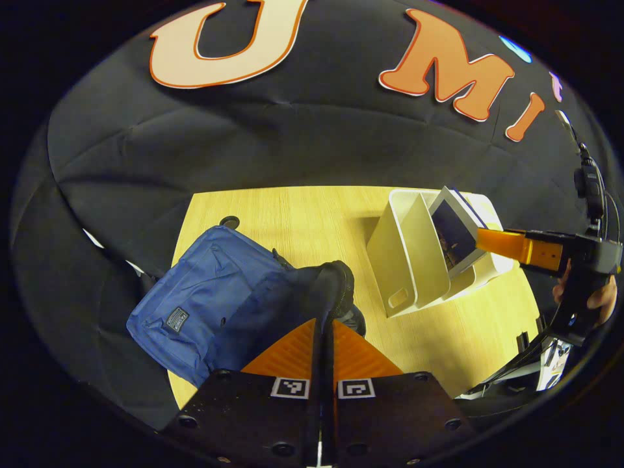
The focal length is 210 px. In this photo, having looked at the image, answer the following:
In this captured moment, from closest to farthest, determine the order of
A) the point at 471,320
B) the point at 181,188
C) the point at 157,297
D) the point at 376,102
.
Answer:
the point at 157,297
the point at 376,102
the point at 471,320
the point at 181,188

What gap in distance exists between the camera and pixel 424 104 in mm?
313

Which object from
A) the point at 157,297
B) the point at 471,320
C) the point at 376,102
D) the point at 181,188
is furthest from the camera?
the point at 181,188

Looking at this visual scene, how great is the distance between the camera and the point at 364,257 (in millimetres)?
496

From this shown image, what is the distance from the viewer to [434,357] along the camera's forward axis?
340mm

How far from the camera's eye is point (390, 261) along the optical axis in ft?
1.287

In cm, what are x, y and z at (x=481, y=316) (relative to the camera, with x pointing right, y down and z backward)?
(47.8, 26.3, -39.2)

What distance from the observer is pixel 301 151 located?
455 millimetres

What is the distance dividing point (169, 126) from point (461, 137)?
0.719 metres

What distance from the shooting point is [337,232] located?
0.531 m

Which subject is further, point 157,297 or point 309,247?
point 309,247

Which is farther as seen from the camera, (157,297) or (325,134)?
(325,134)

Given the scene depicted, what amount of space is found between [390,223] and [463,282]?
231 mm

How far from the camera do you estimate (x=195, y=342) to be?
0.237 metres

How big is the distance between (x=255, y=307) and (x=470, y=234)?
388mm

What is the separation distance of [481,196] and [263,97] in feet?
1.875

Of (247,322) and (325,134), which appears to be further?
(325,134)

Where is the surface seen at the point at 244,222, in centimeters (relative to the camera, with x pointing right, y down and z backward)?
(-17.8, -3.4, -52.2)

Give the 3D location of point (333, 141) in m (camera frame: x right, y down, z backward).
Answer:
(0.047, -0.241, -0.430)

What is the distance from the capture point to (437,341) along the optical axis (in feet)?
1.191

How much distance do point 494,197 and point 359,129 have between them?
0.931 metres

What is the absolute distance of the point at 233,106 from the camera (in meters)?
0.301

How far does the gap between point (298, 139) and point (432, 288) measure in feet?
1.515
